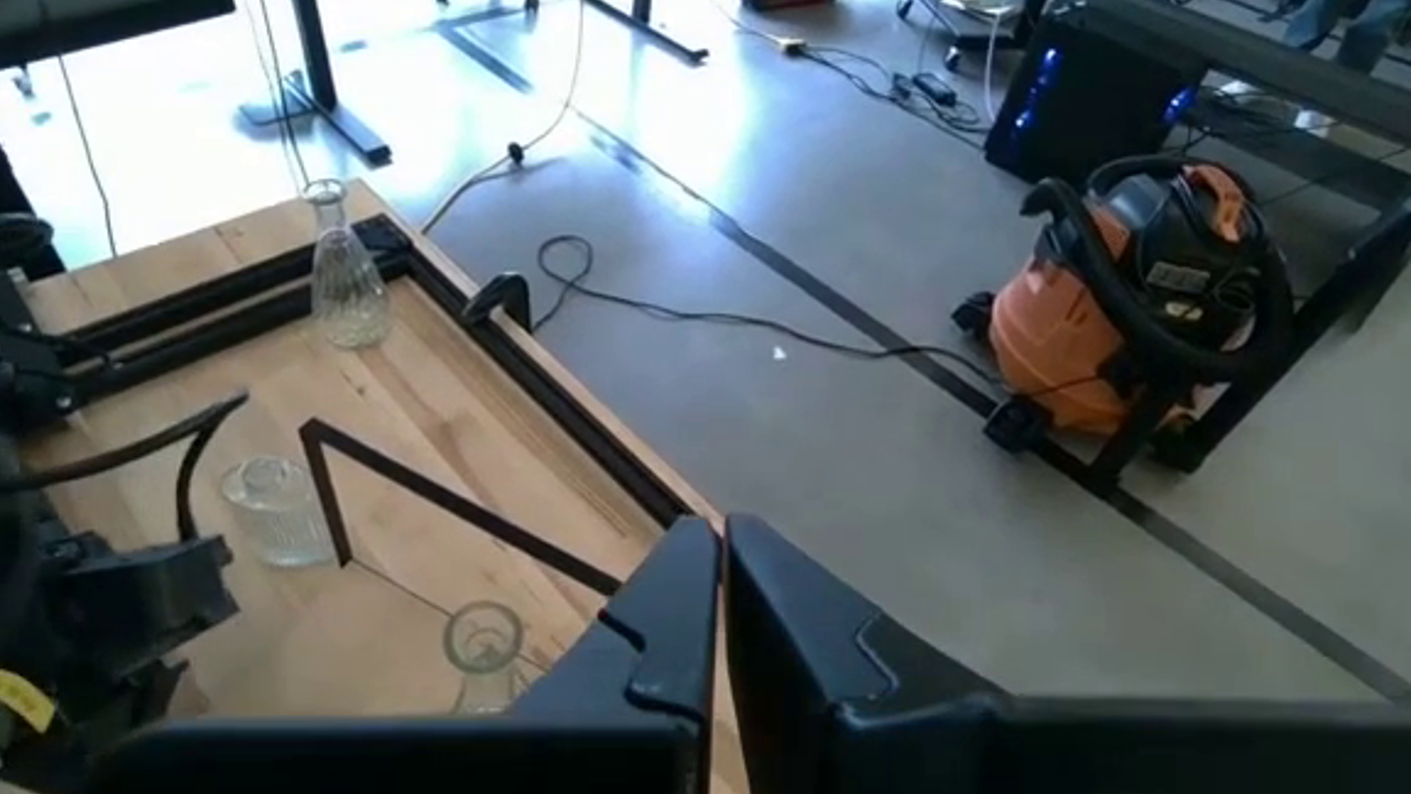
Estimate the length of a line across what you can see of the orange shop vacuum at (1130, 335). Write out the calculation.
Physical size ≈ 68.4 cm
Edge pixels: (1089, 180), (1163, 460)
Size in pixels = √((1163 - 1089)² + (460 - 180)²) = 290 px
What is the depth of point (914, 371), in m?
2.05
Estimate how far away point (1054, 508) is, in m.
1.78
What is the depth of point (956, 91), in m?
3.23
